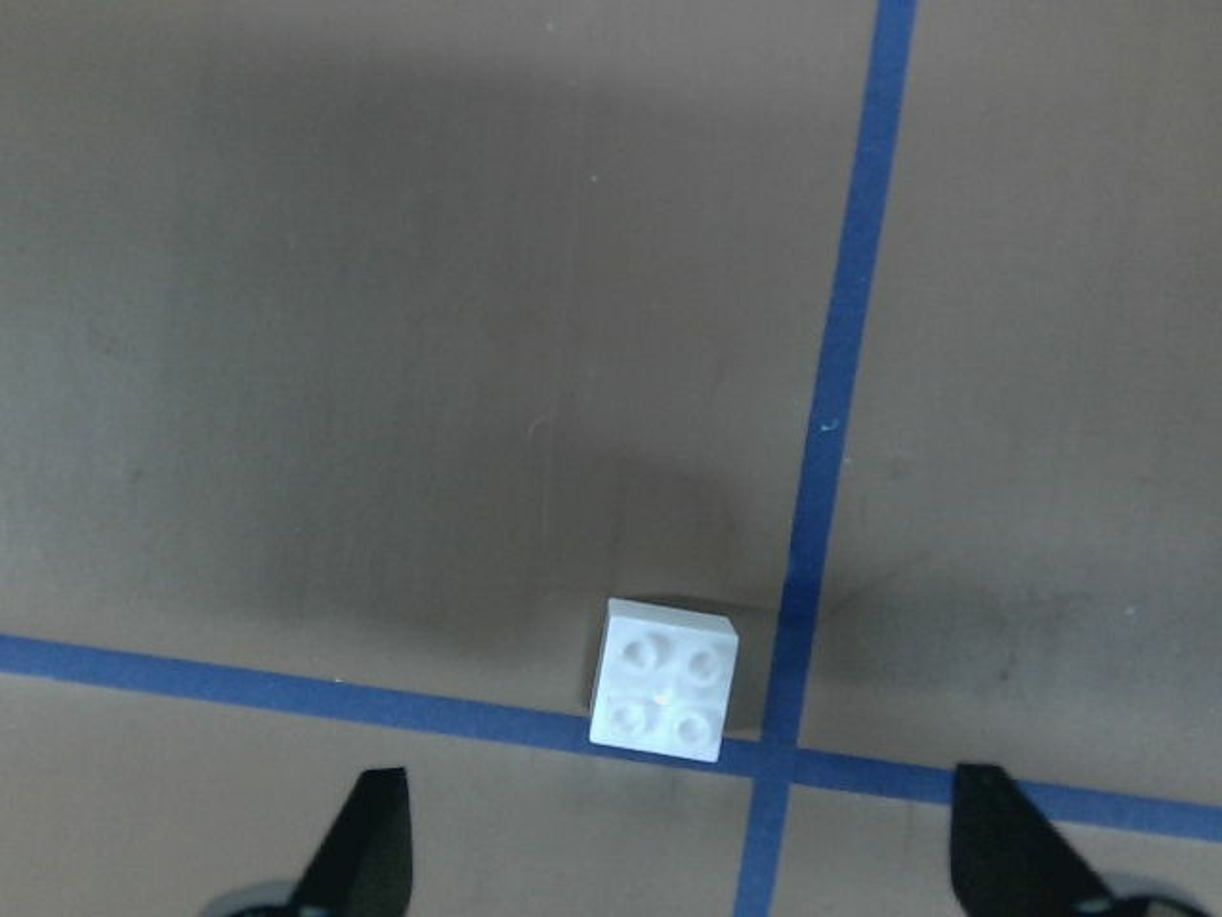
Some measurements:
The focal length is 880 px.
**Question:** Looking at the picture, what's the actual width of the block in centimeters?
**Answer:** 3.2 cm.

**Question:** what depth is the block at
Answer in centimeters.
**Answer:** 21.6 cm.

